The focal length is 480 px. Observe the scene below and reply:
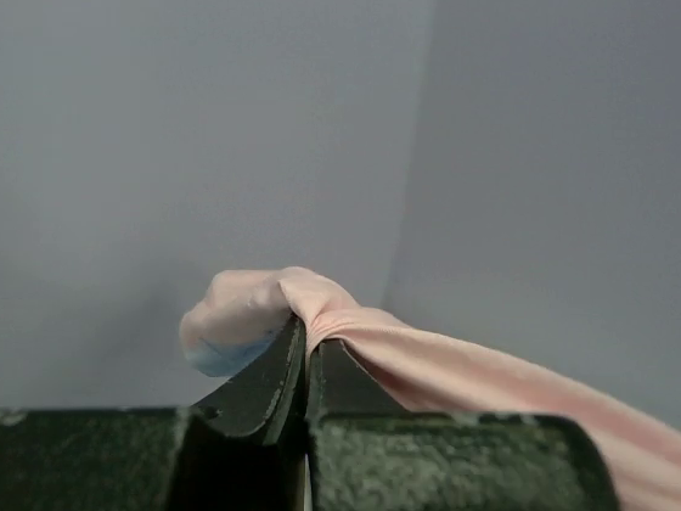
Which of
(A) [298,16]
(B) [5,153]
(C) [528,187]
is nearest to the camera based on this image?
(B) [5,153]

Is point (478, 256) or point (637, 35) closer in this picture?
point (637, 35)

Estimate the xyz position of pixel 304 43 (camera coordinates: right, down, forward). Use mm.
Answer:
(-28, -166, 371)

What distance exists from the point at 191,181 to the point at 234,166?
37 mm

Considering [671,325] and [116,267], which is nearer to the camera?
[116,267]

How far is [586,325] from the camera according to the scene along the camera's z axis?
2.216ft

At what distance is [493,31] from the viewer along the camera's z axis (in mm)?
480

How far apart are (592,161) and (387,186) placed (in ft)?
0.777

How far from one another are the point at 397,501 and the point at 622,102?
0.552 meters

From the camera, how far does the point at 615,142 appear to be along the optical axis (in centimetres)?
50.3

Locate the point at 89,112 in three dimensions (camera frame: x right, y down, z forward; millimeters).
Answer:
(-155, -89, 290)

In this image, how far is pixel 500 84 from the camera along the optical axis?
0.510 m

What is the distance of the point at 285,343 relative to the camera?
0.111 meters

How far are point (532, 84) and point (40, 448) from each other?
55.2 centimetres

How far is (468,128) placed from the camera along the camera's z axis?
1.829ft

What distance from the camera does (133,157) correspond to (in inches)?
12.16

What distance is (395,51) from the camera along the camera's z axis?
48.7 cm

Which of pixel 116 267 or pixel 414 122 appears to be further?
pixel 414 122

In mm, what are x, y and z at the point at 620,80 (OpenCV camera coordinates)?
(274, -170, 464)

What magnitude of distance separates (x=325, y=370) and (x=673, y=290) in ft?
2.114

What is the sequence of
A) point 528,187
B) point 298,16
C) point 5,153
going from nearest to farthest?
1. point 5,153
2. point 298,16
3. point 528,187

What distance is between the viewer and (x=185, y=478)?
35 millimetres

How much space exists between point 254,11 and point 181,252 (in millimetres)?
179
